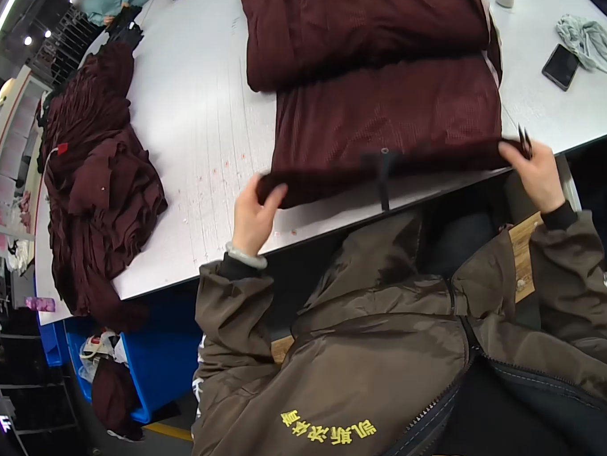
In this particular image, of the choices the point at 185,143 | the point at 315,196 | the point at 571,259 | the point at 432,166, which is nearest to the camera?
the point at 571,259

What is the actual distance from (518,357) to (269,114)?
1.997ft

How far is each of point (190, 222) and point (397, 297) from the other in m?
0.467

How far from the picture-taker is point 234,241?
0.396 meters

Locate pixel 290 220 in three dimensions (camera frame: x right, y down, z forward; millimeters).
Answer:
(-23, -13, 501)

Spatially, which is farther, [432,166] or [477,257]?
[477,257]

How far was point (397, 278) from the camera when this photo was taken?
0.464 meters

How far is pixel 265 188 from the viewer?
0.386m

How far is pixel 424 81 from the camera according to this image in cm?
43.4

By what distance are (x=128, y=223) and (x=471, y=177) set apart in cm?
77.7

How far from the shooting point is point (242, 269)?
0.420 meters

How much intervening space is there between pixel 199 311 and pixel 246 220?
166 millimetres

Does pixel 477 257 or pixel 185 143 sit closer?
pixel 477 257

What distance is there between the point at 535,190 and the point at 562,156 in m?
0.456

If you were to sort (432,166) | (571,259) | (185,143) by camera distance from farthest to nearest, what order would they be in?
(185,143) → (432,166) → (571,259)

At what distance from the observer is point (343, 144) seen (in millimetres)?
457

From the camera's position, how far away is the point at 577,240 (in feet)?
0.697

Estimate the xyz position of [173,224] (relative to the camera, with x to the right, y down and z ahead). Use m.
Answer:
(-0.321, -0.005, 0.620)

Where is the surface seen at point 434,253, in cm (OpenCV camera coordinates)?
(26.8, 5.6, 51.8)

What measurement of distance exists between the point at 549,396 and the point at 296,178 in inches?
15.27

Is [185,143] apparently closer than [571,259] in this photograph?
No

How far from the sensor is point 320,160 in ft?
1.497

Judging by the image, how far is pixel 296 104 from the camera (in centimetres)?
52.5
